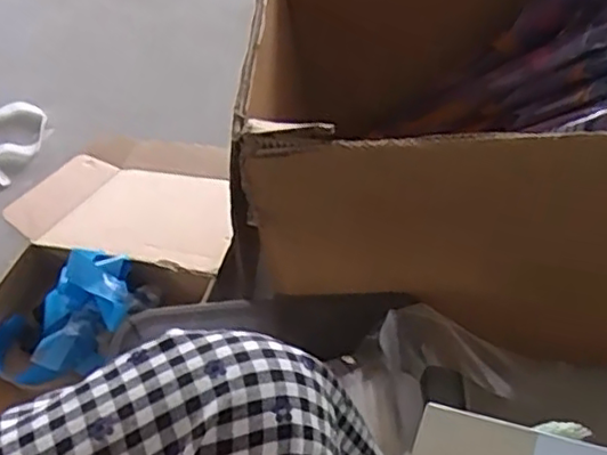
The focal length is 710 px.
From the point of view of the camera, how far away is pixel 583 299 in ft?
2.548

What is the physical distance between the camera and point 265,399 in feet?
1.118

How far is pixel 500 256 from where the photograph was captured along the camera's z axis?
754mm

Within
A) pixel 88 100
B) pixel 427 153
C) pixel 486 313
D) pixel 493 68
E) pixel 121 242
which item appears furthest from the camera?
pixel 88 100

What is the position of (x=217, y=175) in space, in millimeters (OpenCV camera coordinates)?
(-152, -93, 1272)

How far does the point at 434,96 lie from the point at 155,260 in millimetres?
473

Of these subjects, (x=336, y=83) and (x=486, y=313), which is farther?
(x=336, y=83)

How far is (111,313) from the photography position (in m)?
1.011

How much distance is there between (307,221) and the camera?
0.769 m

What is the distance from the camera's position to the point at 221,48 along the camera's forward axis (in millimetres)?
1685

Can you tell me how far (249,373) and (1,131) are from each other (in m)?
1.264

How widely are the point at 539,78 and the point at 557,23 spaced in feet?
0.370

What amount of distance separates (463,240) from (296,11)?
454 mm

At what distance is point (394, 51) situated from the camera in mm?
1027

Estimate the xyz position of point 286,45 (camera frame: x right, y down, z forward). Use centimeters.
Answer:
(-2.3, -26.6, 104.7)

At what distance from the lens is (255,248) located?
77.4cm

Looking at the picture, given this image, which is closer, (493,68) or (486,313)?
(486,313)

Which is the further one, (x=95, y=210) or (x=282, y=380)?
(x=95, y=210)

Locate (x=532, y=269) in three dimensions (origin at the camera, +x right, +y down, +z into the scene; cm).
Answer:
(24.8, 4.6, 75.8)

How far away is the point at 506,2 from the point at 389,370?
53.1 centimetres

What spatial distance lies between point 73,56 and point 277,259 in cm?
121.8

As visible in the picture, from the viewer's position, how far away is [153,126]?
1735 millimetres

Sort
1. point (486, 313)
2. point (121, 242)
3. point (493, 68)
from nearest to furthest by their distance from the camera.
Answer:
point (486, 313) < point (493, 68) < point (121, 242)
